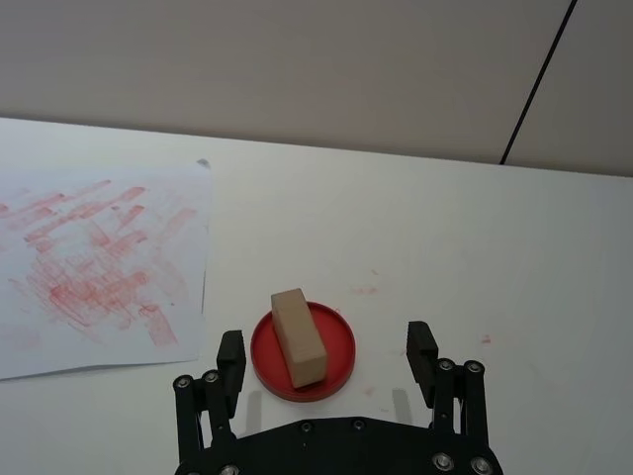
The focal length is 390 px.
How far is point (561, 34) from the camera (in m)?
0.338
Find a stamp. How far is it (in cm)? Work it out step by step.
Pixel: (298, 337)
Endpoints: (284, 291), (314, 383)
Apparent size = sqrt((314 - 284)^2 + (383 - 291)^2) = 97 px
Physical size ≈ 5.3 cm
Distance from the camera = focal length * physical size / apparent size = 390 * 5.3 / 97 = 21.3 cm
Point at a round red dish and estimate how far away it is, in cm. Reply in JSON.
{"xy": [336, 348], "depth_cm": 23.8}
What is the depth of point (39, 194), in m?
0.316
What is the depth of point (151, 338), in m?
0.236
